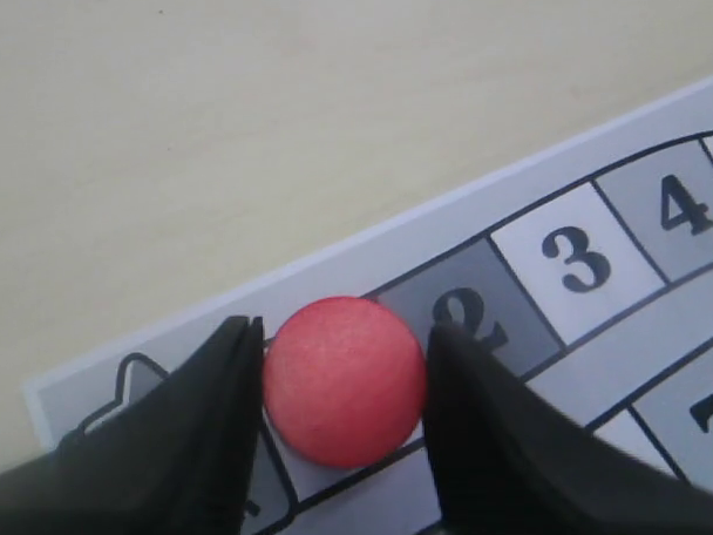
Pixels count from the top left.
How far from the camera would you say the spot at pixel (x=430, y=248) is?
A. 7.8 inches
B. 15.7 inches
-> A. 7.8 inches
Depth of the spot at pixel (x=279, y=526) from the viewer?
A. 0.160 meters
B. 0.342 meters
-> A. 0.160 meters
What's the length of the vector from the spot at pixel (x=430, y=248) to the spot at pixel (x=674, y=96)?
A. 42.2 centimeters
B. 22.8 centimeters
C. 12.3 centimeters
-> C. 12.3 centimeters
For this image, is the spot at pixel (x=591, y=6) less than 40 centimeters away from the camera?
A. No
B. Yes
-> B. Yes
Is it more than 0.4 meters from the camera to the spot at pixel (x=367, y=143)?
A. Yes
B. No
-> B. No
